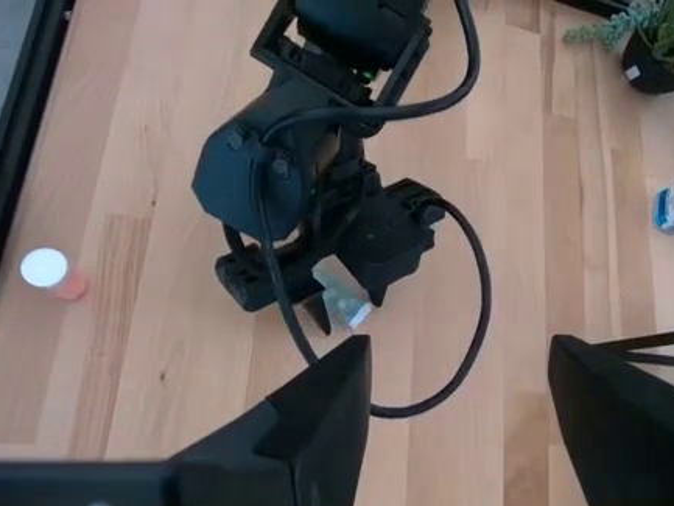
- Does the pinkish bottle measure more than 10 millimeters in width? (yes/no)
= yes
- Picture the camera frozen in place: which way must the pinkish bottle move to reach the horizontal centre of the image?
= right
